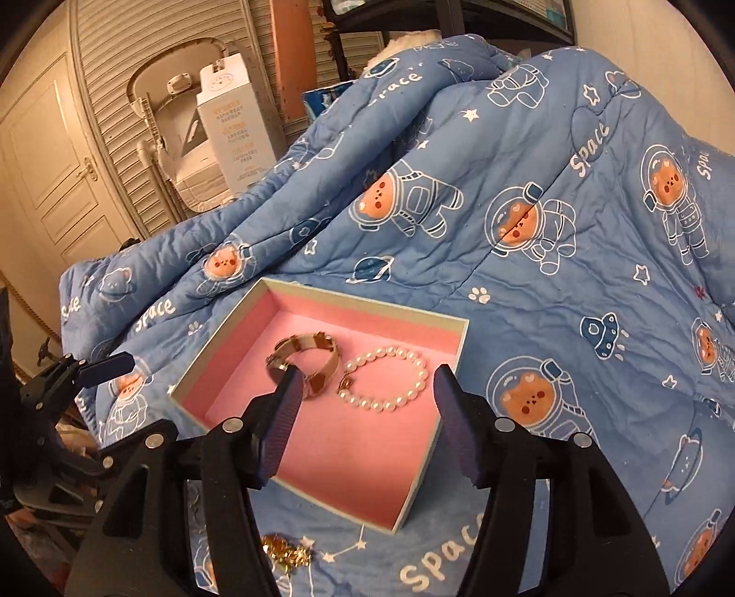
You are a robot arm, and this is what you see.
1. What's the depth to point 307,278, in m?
about 0.33 metres
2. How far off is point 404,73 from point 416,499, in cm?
about 44 centimetres
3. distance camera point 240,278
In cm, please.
about 31 centimetres
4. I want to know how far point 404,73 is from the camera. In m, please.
about 0.28 metres
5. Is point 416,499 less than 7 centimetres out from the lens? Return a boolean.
false
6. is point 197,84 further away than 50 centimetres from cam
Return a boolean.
true
